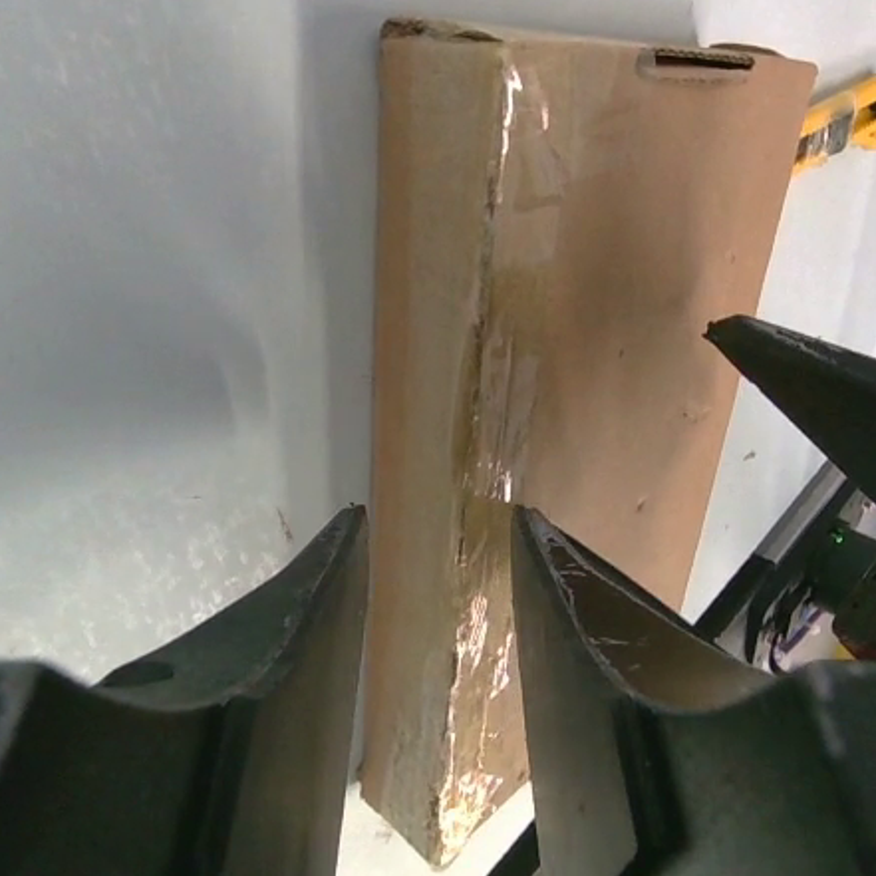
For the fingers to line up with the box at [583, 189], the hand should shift 3.1 cm to the right.
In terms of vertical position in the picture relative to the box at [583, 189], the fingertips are further down.
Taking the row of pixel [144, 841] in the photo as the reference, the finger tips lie above it.
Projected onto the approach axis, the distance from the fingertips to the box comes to 5.0 cm.
